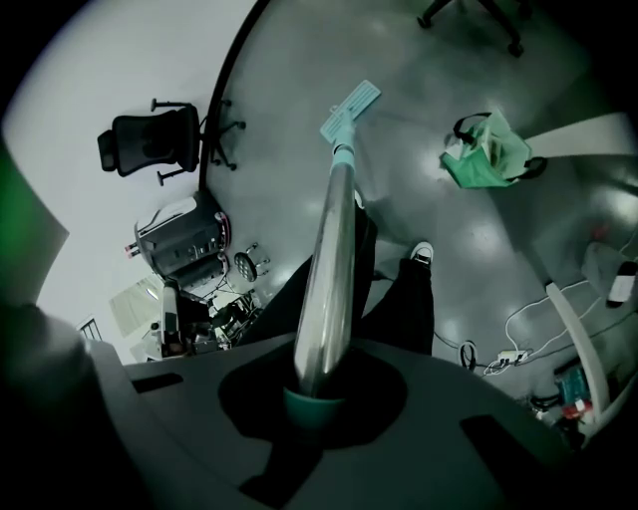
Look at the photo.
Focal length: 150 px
Is the point at (202, 211) nearer to the point the photo was taken from than the point at (415, 227)? (Y/N)
=> N
Estimate the distance between the camera and the point at (216, 302). I need it in cm.
=> approx. 229 centimeters
Okay, the point at (183, 248) versus the point at (399, 241): which one's closer to the camera?
=> the point at (399, 241)
Is it the case that the point at (420, 252) lies farther from the camera than the point at (293, 254)? (Y/N)
=> N
What's the as-the-crow-flies distance from the point at (420, 252) to the point at (293, 254) in cm?
=> approx. 91 centimeters
Not the pixel distance, the real one: how far is the point at (415, 227) from the point at (399, 241) in cm?
=> approx. 11 centimeters
